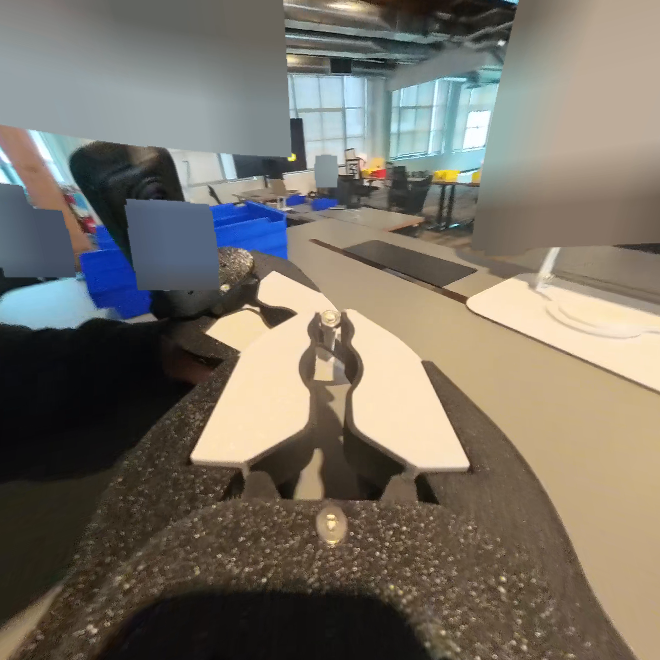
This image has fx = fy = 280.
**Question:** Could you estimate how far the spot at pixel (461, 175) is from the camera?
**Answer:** around 424.7 cm

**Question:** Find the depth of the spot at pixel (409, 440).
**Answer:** around 6.7 cm

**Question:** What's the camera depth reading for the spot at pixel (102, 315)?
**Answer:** around 42.1 cm

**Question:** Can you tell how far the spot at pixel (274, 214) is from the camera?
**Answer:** around 48.8 cm

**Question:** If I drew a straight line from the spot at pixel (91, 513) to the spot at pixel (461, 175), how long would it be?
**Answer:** around 523.7 cm

